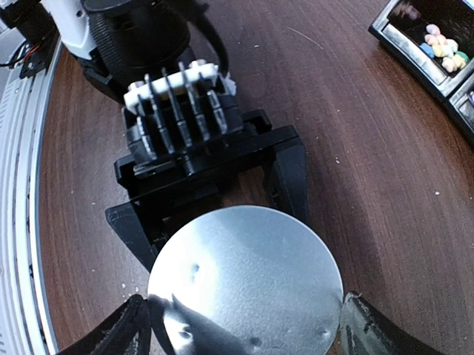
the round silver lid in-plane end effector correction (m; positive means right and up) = (+0.00, +0.01)
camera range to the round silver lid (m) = 0.09
